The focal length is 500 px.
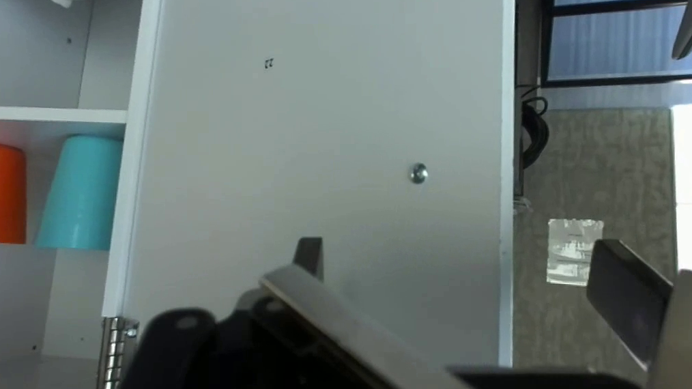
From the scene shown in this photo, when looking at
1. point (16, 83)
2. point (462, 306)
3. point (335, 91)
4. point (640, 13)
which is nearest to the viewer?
point (462, 306)

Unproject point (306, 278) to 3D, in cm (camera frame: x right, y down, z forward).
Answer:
(-0.9, 2.0, 11.8)

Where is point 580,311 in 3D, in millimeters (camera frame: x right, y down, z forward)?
(1091, 545, 2303)

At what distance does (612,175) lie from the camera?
7.824 feet

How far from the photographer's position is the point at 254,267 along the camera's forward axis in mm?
238

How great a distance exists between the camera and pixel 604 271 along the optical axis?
151 mm

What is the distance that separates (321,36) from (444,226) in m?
0.111

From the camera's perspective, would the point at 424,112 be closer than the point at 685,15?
Yes

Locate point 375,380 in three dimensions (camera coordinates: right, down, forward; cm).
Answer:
(0.5, 3.0, 8.1)

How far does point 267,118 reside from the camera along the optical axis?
0.250 m

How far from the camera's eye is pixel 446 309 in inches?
6.82

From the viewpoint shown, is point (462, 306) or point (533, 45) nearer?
point (462, 306)

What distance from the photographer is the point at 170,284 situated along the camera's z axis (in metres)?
0.280

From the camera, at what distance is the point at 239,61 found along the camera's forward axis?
0.273 m

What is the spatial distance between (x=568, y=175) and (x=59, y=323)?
2.321m

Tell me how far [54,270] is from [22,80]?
0.719 ft

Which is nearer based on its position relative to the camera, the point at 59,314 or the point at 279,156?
the point at 279,156

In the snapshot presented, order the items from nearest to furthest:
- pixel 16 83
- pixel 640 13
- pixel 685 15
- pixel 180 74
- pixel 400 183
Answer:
pixel 400 183, pixel 180 74, pixel 16 83, pixel 685 15, pixel 640 13

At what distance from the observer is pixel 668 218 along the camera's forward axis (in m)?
2.328

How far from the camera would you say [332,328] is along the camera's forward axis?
3.74 inches

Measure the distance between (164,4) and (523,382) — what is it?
0.337 meters

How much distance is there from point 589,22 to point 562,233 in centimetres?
98.9

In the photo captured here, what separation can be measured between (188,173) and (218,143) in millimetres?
30
